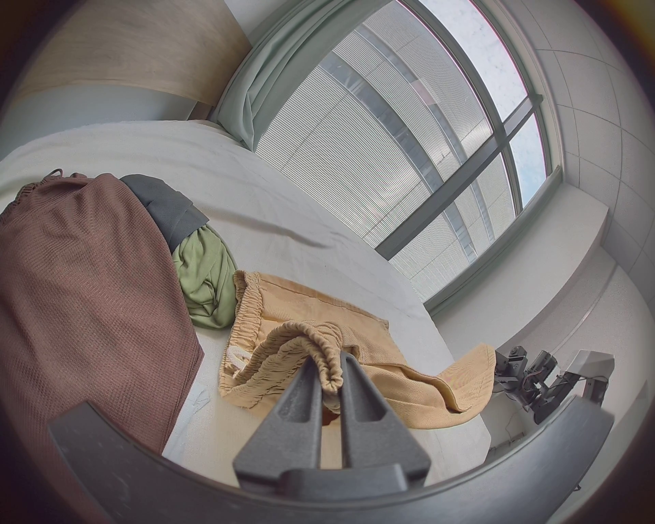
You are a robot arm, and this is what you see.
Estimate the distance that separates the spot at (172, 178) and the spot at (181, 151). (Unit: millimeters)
168 millimeters
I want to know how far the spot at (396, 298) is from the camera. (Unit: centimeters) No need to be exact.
84 centimeters
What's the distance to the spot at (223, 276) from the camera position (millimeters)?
203 millimeters
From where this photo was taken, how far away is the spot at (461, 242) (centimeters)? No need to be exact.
151 centimeters
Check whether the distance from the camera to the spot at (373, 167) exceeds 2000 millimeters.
no
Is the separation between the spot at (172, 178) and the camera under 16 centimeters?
no
